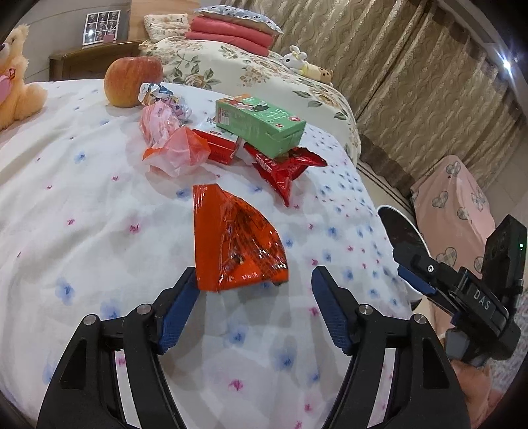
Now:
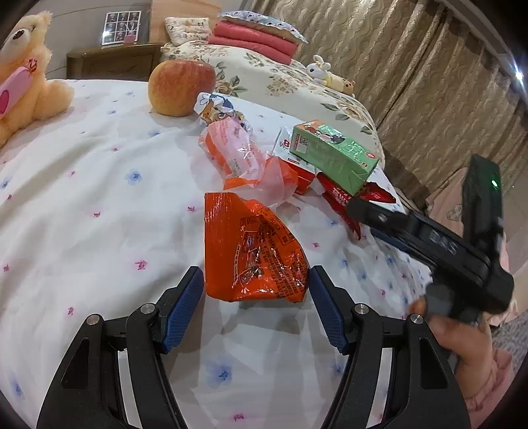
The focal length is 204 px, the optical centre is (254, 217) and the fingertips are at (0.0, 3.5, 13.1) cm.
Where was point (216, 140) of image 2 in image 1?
[145, 121]
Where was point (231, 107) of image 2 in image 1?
[169, 93]
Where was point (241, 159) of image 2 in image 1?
[156, 133]
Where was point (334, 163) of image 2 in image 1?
[252, 129]
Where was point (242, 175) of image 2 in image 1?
[154, 145]
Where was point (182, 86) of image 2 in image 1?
[128, 79]
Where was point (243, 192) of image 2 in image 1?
[154, 160]
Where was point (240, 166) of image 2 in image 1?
[155, 139]
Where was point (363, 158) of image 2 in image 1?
[282, 121]
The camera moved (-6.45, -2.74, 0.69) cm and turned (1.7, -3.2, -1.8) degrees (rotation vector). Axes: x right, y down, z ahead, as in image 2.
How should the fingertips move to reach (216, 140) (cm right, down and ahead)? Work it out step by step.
Match in image 1: (145, 121)
Lens distortion: too large to triangulate
Estimated depth ≈ 17.0 cm
Right of the camera ≈ -3.3 cm
Down from the camera ≈ -6.8 cm
Offset = (right, down, depth) - fingertips = (-3.3, -6.8, 17.0) - (0.0, 3.5, 13.1) = (-3.3, -10.3, 3.9) cm
Is that point where the fingertips would close? no
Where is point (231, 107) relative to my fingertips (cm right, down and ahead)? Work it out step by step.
Match in image 1: (169, 93)
Lens distortion: too large to triangulate
Estimated depth ≈ 20.3 cm
Right of the camera ≈ -2.6 cm
Down from the camera ≈ -12.2 cm
Offset = (right, down, depth) - fingertips = (-2.6, -12.2, 20.3) - (0.0, 3.5, 13.1) = (-2.6, -15.7, 7.2) cm
Is that point where the fingertips would close? no
